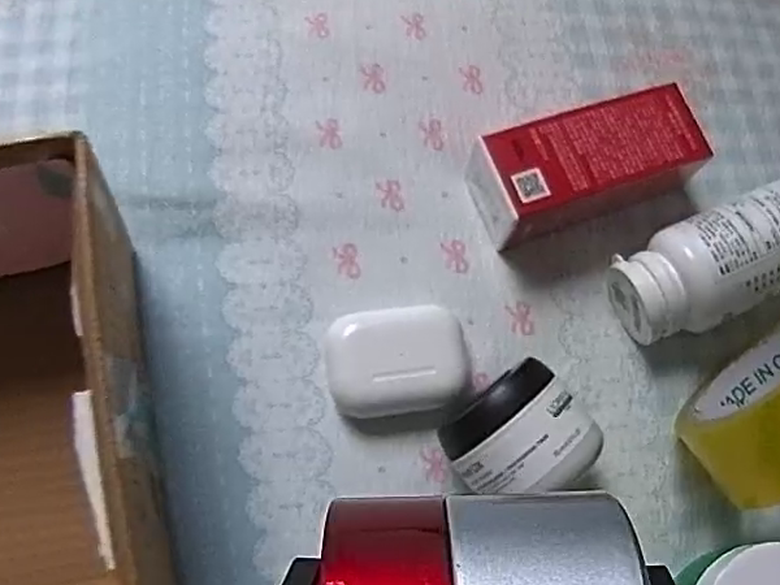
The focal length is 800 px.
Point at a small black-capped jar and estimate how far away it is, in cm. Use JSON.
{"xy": [520, 430], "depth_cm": 29.4}
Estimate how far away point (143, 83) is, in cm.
33.4
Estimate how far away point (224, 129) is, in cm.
33.9
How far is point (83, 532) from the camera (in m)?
0.29
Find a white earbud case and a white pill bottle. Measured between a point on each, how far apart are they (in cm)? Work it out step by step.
White earbud case: at (393, 359), depth ≈ 32.2 cm
White pill bottle: at (723, 258), depth ≈ 33.1 cm
Difference across the image ≈ 14.7 cm
Depth difference = 33.1 - 32.2 = 0.9 cm
Straight-line distance = sqrt(difference across the image^2 + depth difference^2) = sqrt(14.7^2 + 0.9^2) = 14.7 cm
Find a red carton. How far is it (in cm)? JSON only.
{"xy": [590, 156], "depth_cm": 33.5}
